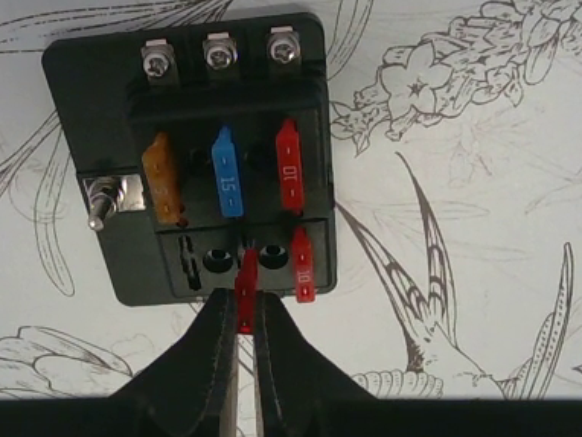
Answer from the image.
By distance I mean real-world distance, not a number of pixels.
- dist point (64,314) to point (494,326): 6 in
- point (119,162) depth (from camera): 6 in
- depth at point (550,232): 7 in
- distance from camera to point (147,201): 6 in
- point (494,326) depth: 8 in
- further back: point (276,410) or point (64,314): point (64,314)
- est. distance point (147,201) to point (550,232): 5 in
